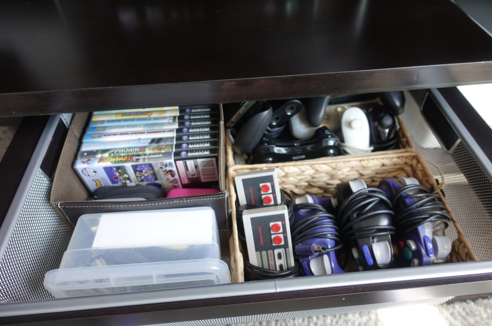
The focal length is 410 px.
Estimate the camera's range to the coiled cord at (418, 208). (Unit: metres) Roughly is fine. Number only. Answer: 0.57
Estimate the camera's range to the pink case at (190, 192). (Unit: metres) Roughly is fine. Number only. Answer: 0.63
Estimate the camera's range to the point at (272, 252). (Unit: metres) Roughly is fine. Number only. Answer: 0.59
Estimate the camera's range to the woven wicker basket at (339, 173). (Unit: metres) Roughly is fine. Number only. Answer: 0.65
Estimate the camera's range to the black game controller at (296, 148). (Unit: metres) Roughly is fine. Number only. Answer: 0.68
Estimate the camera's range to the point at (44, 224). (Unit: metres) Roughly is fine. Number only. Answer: 0.55
